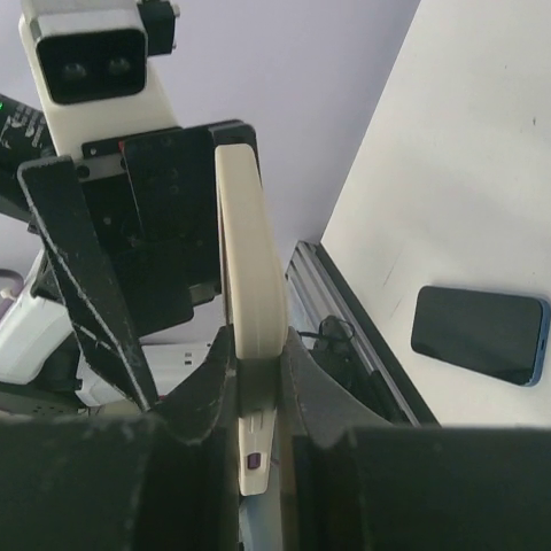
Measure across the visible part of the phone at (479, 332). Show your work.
Real size ≈ 6.8 cm
Opposite edges: (474, 370), (486, 293)
Size in the image = √((486 - 474)² + (370 - 293)²) = 78 px
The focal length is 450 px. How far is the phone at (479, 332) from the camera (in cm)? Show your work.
Depth = focal length · real size / size in the image = 450 · 6.8 / 78 = 39.2 cm
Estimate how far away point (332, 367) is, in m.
0.569
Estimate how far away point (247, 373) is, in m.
0.112
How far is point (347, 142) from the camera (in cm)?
74.6
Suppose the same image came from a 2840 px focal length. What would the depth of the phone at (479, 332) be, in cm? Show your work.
Depth = focal length · real size / size in the image = 2840 · 6.8 / 78 = 247.6 cm
